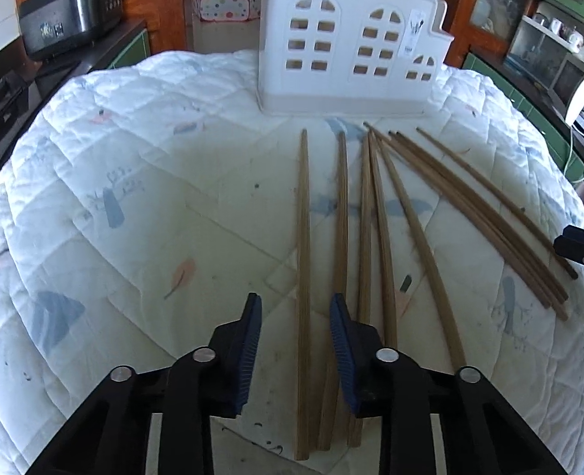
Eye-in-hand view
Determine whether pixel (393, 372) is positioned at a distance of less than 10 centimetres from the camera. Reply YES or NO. YES.
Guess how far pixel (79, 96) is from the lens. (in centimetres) 25.9 centimetres.
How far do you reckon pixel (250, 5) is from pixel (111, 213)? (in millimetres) 3898 millimetres.
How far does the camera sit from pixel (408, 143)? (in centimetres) 24.2 centimetres.
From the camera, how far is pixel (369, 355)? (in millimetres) 80 millimetres.
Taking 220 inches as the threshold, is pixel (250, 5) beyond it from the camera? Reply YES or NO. NO.
